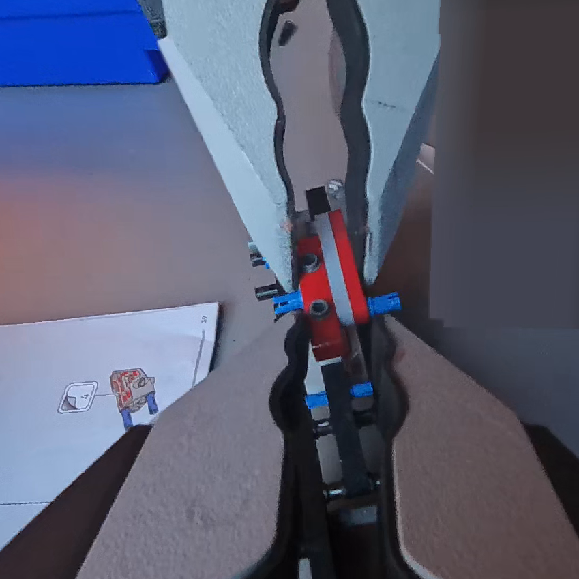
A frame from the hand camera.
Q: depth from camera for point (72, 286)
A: 31.4 centimeters.
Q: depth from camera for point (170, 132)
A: 40.2 centimeters.
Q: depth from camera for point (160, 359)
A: 26.1 centimeters.
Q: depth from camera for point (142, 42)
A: 42.5 centimeters.
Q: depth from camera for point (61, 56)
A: 45.8 centimeters.
